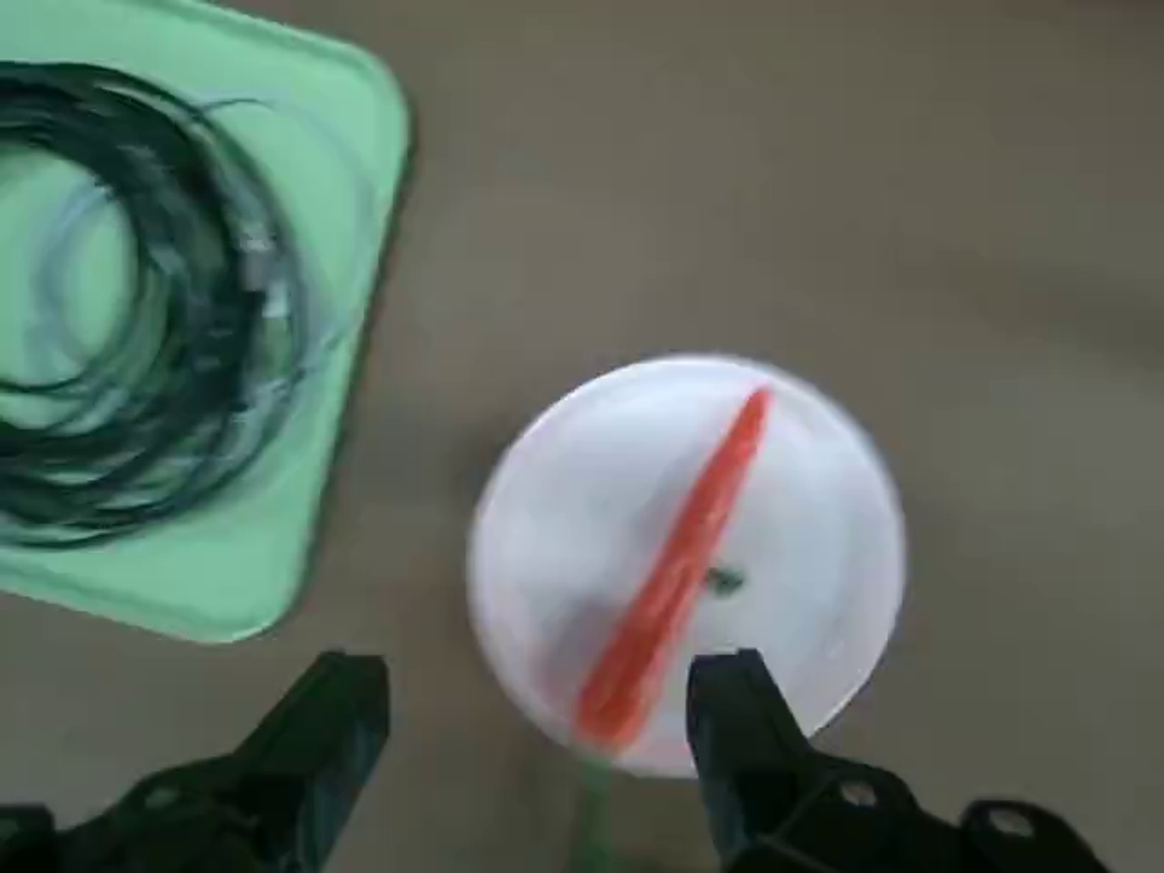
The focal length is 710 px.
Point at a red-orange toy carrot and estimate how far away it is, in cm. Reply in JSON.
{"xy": [684, 544], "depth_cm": 30.5}
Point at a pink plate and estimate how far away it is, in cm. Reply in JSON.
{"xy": [821, 475], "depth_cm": 30.8}
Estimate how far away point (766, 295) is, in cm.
31.0
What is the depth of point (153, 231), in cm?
29.5
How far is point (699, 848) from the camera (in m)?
0.332
